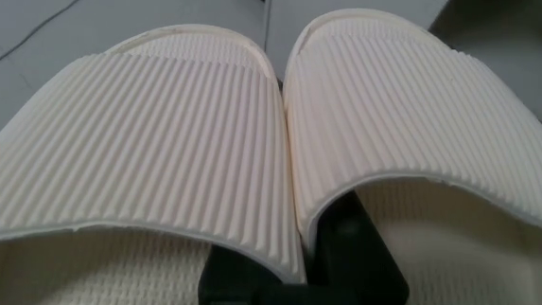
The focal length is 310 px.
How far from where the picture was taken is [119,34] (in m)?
0.895

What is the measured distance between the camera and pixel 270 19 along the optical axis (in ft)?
1.974

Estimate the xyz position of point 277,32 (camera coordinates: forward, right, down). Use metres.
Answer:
(0.610, 0.012, -0.239)

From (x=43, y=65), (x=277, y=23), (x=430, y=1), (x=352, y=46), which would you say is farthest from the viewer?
(x=43, y=65)

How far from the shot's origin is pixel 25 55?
0.880 metres

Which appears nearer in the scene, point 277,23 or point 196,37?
point 196,37

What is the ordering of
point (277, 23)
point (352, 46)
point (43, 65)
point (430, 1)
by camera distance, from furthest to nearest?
point (43, 65)
point (277, 23)
point (430, 1)
point (352, 46)

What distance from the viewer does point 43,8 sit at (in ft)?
3.071

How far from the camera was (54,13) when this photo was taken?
3.042 feet

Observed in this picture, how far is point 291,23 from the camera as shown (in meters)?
0.562

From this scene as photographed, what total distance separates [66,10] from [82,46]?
16.5 centimetres

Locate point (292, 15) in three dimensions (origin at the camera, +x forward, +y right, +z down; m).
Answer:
(0.551, 0.038, -0.246)

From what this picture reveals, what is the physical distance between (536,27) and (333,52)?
21.09 inches

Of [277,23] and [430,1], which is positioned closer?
[430,1]

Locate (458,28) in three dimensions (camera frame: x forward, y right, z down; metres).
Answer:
(0.475, 0.288, -0.190)

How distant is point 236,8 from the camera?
953 mm

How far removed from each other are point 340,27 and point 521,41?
1.526 feet

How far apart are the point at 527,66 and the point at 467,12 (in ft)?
0.408

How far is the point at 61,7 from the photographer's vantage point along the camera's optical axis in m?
0.936

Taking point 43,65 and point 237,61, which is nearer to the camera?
point 237,61

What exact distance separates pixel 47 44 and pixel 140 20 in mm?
281

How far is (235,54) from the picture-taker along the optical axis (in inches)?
6.07

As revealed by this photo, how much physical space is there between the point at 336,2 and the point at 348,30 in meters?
0.360
